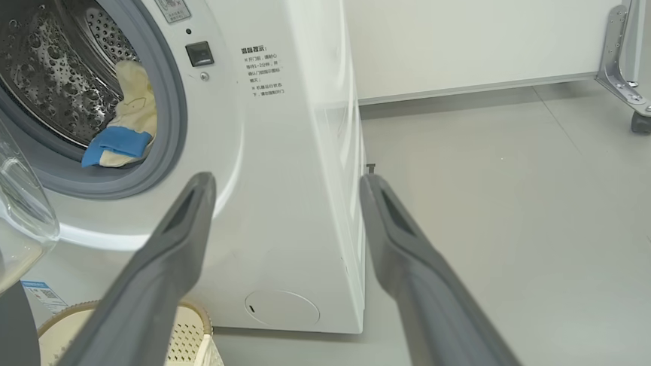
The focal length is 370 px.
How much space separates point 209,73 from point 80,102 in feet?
1.450

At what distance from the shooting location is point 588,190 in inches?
28.27

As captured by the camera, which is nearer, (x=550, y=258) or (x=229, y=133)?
(x=229, y=133)

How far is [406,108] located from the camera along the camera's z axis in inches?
40.26

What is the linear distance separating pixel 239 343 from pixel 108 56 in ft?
1.872

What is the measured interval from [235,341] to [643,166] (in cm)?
77.9

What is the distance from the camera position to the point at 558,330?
550mm

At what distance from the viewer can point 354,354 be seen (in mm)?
548

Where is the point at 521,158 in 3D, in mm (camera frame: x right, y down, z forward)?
(390, -52, 809)

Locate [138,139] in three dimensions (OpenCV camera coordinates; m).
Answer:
(-0.230, -0.052, 0.427)

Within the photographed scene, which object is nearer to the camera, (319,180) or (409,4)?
(319,180)

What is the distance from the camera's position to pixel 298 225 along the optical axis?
401 mm

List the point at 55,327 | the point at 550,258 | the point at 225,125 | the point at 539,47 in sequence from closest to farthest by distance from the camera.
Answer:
the point at 225,125 → the point at 55,327 → the point at 550,258 → the point at 539,47

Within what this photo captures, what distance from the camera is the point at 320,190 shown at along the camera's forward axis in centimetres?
36.5

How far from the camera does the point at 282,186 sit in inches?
14.39

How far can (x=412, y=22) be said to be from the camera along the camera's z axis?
0.808 metres

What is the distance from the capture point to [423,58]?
2.816 ft

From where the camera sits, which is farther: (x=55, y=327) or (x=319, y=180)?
(x=55, y=327)

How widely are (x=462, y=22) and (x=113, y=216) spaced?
0.771 m

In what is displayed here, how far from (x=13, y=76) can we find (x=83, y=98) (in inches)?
4.96

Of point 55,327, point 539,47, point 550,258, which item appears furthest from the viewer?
point 539,47

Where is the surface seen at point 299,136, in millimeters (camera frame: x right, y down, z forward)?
(-24, -41, 327)

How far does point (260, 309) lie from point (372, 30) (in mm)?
621
